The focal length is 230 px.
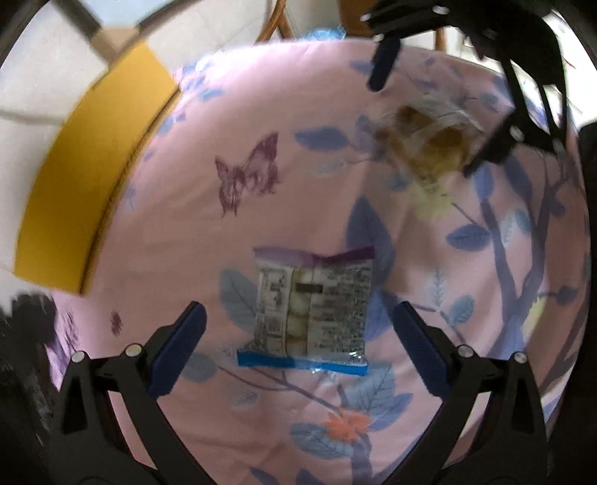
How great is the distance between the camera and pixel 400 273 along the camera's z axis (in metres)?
0.118

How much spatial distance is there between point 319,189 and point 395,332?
9.8 cm

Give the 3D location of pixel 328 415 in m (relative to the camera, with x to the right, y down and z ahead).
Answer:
(0.018, 0.101, 0.101)

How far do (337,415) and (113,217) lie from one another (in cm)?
30.3

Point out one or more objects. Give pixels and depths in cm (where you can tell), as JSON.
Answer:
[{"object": "pink floral cloth", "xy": [209, 231], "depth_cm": 16.1}, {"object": "yellow box", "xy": [82, 179]}, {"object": "wooden chair", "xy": [276, 22]}, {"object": "tiled wall", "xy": [33, 86]}]

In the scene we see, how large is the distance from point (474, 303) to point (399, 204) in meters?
0.077

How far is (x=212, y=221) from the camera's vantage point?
16.4 cm

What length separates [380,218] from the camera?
0.429 feet

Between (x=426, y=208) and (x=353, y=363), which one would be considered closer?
(x=353, y=363)

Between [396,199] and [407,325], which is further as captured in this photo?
[396,199]

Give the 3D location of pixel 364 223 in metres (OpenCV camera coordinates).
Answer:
(0.040, -0.009, 0.132)

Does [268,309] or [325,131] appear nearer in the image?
[268,309]

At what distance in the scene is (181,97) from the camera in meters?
0.260

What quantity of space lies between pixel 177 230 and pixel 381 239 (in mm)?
155

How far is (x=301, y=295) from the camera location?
111mm

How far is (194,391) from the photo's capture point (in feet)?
0.409

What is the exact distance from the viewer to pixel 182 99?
256 mm

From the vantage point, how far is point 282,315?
10.9cm
